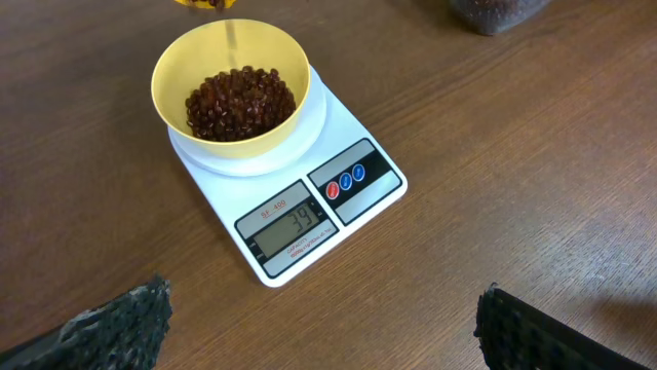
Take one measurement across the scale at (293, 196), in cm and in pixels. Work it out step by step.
Actual size ≈ 15.1 cm
Opposite edges: (216, 213), (357, 119)
Apparent size = sqrt((357 - 216)^2 + (213 - 119)^2) = 169 px
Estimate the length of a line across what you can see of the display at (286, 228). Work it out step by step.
Actual size ≈ 5.2 cm
Opposite edges: (259, 247), (312, 211)
Apparent size = sqrt((312 - 259)^2 + (247 - 211)^2) = 64 px
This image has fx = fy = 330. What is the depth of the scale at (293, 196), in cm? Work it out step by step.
Distance = focal length * actual size / apparent size = 330 * 15.1 / 169 = 29.5 cm
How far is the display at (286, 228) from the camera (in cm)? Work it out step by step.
Distance = focal length * actual size / apparent size = 330 * 5.2 / 64 = 26.8 cm
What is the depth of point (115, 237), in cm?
28.3
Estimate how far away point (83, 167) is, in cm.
30.9
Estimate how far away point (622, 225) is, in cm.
31.2
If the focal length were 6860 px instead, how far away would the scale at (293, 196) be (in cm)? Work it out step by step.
Distance = focal length * actual size / apparent size = 6860 * 15.1 / 169 = 612.9 cm
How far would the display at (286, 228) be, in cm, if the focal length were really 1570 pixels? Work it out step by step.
Distance = focal length * actual size / apparent size = 1570 * 5.2 / 64 = 127.6 cm
